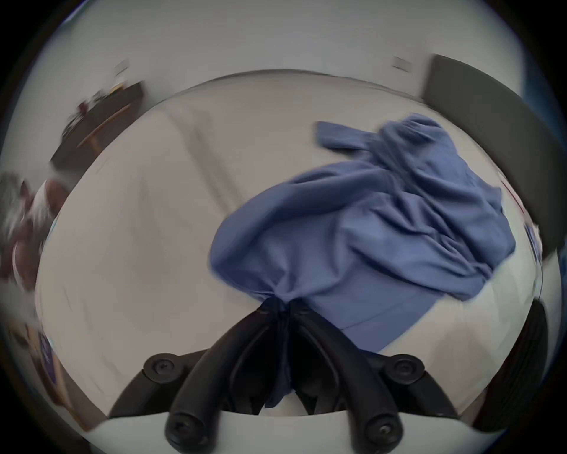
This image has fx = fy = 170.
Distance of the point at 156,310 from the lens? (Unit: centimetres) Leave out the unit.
10.4
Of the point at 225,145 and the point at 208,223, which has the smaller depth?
point at 208,223
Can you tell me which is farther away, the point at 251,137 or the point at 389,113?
point at 389,113
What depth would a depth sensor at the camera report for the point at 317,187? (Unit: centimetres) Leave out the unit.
12.9
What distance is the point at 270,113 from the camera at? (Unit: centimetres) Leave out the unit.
29.9
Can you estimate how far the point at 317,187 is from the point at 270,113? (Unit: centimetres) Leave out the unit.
27.3
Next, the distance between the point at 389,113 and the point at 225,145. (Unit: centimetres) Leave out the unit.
48.1
